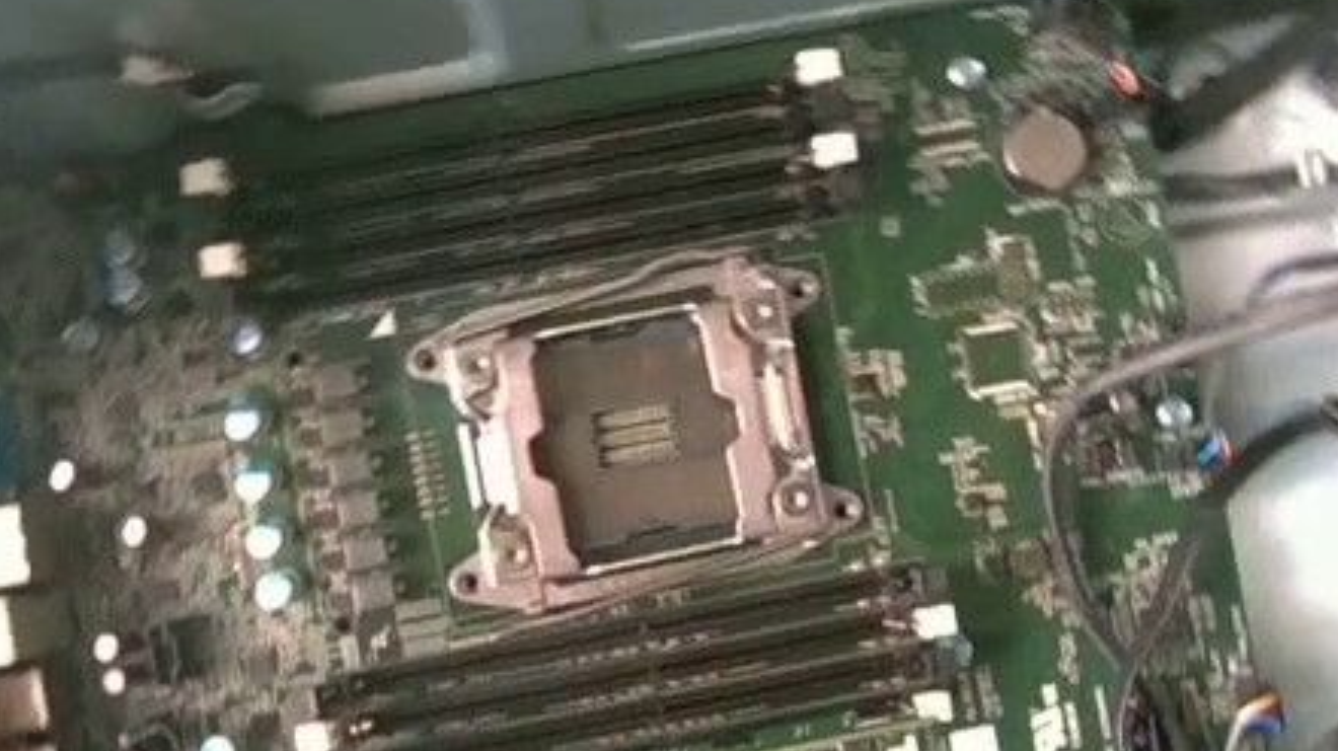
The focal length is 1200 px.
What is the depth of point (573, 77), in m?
0.30
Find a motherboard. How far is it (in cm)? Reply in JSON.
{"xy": [512, 494], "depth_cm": 29.0}
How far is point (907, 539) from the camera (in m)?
0.30
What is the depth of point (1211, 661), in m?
0.30
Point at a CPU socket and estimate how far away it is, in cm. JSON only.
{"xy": [634, 408], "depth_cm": 29.6}
